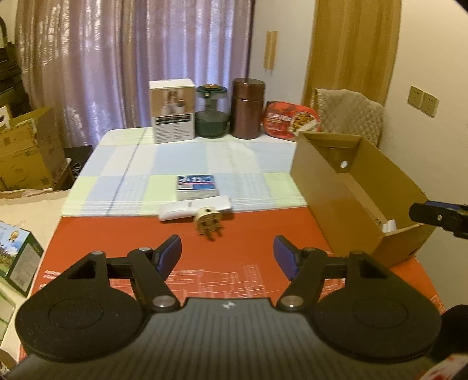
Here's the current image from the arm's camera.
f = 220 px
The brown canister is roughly 10.1 cm across.
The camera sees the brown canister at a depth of 63.1 cm.
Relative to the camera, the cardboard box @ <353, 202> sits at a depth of 31.3 cm.
